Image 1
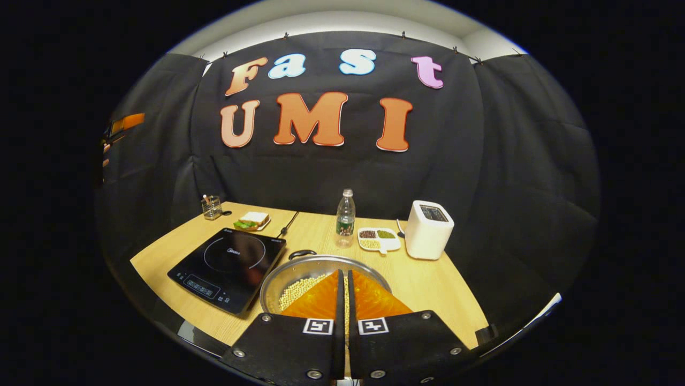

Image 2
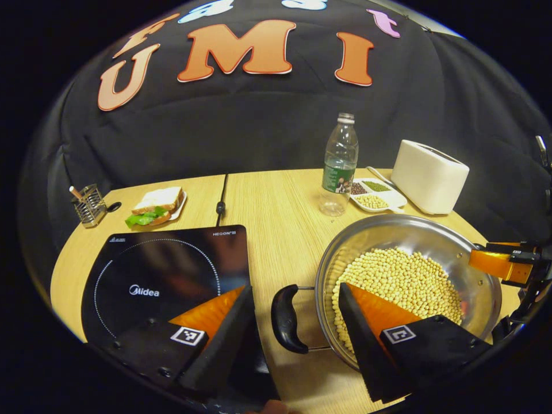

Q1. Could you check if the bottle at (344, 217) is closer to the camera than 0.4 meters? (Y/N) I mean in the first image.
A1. N

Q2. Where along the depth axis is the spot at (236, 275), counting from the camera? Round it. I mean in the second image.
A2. 0.19 meters

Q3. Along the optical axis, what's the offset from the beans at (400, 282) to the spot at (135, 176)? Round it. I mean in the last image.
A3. 0.34 meters

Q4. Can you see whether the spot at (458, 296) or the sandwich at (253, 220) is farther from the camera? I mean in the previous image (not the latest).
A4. The sandwich at (253, 220)

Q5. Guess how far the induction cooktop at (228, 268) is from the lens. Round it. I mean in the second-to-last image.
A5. 0.32 meters

